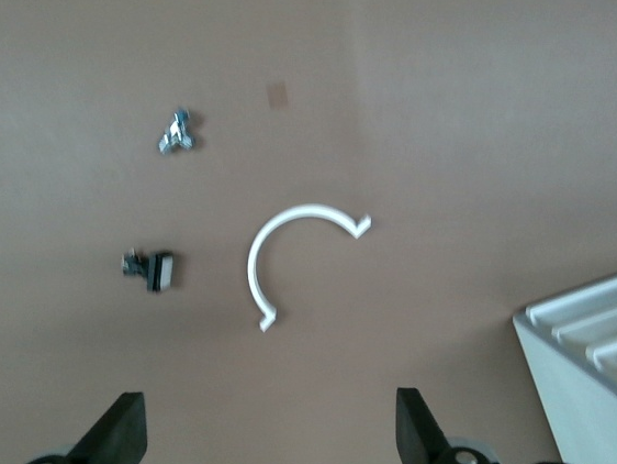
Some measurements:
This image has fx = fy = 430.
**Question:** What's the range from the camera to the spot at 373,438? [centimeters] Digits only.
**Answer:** 59.2

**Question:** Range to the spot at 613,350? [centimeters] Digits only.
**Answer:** 41.5

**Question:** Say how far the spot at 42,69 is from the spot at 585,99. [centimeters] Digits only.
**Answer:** 67.4

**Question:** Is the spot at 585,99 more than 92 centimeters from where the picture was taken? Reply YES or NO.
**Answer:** NO

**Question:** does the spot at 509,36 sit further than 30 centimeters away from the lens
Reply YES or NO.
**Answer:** YES

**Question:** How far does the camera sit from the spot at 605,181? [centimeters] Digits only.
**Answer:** 53.6

